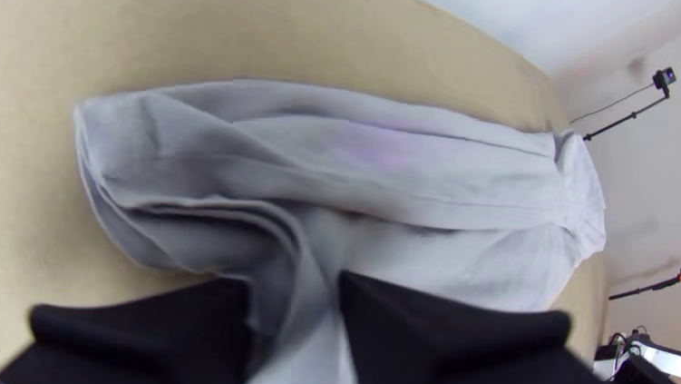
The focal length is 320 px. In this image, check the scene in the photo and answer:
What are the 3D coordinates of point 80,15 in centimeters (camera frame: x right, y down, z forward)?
(-12.3, -8.8, 9.4)

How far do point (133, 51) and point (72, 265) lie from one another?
3.80 inches

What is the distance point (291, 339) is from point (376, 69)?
17.2 centimetres

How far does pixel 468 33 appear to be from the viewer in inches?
13.94

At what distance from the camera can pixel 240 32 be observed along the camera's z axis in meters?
0.146

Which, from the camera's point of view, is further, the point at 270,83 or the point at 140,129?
the point at 270,83

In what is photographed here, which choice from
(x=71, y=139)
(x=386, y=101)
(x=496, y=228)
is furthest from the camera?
(x=496, y=228)

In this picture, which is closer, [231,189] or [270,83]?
[231,189]

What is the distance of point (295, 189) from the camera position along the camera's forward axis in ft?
0.409

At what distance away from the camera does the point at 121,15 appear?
0.108m

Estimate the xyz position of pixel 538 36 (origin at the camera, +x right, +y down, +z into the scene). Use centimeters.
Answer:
(46.5, -34.8, 54.6)

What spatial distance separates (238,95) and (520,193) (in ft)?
0.778

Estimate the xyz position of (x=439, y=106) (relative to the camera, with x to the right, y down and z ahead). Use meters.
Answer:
(0.079, -0.067, 0.234)

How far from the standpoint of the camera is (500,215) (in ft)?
0.710

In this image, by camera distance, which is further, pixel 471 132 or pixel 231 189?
pixel 471 132

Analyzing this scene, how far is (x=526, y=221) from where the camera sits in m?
0.240

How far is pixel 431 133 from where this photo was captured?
19.9cm

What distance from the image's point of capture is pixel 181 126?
0.107m

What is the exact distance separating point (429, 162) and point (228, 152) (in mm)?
124

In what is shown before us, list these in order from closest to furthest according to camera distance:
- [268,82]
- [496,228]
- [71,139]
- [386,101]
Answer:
[71,139] < [268,82] < [386,101] < [496,228]

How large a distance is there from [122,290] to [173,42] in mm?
113

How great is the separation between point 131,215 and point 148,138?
3.0 centimetres

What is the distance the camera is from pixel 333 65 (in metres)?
0.178
